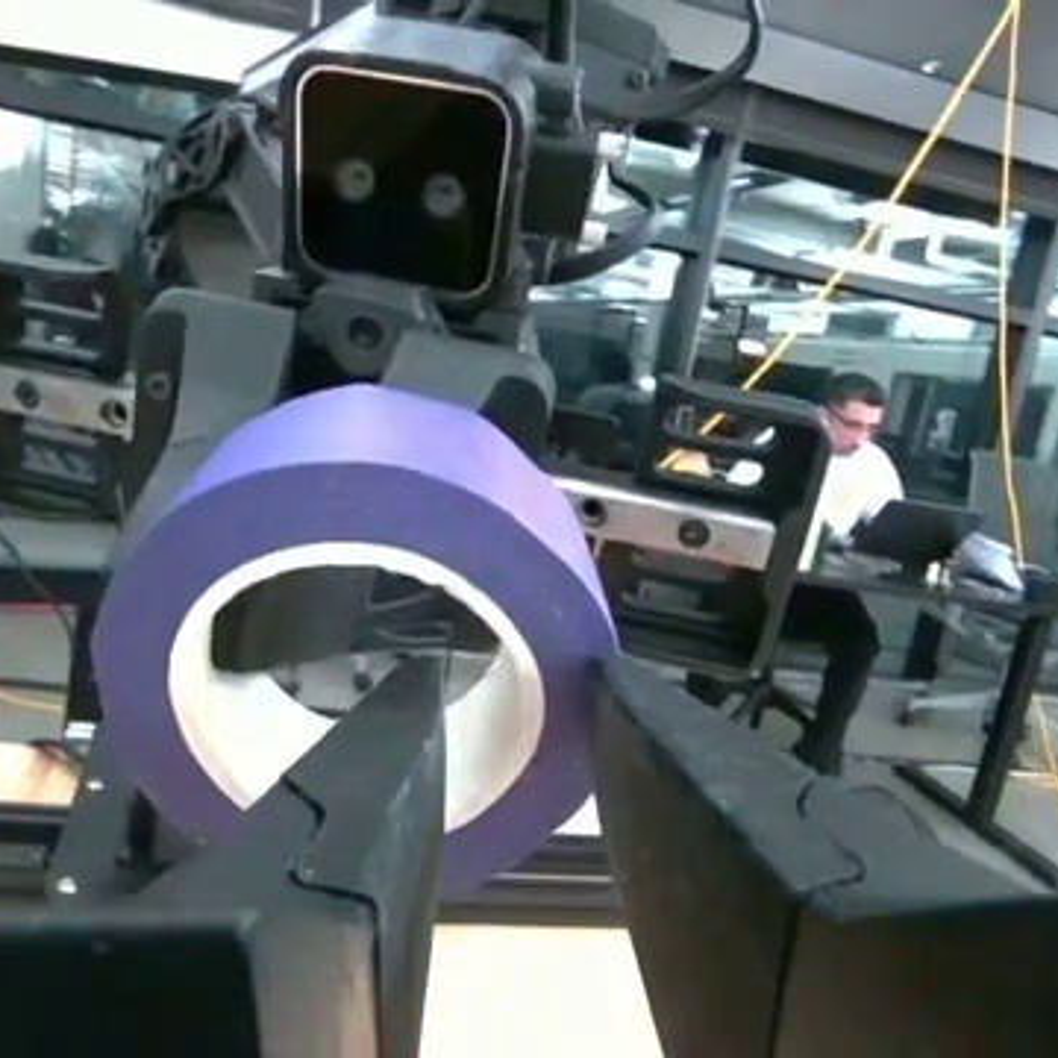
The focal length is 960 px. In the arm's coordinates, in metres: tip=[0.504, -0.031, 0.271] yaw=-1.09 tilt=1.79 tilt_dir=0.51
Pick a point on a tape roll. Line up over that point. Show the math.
Tape roll: at (371, 480)
Where the gripper would land: (529, 692)
Offset right in the image ≈ -0.021 m
Offset up in the image ≈ -0.010 m, ignoring height (the point only appears above the landing spot because of the viewpoint)
Image right, in the arm's axes = (cos(yaw), sin(yaw)) = (cos(-1.09), sin(-1.09)) = (0.462, -0.887)
Image up, in the arm's axes = (-sin(yaw), cos(yaw)) = (0.887, 0.462)
Move = offset right × image right + offset up × image up = -0.021 × (0.462, -0.887) + (-0.010) × (0.887, 0.462) = (-0.019, 0.014) m
New position = tip + move = (0.504, -0.031) + (-0.019, 0.014) = (0.485, -0.017) m
Length of the move = √((-0.019)² + 0.014²) = 0.024 m
Lined up before the move (within 0.02 m)? 0.024 ≥ 0.02, so no
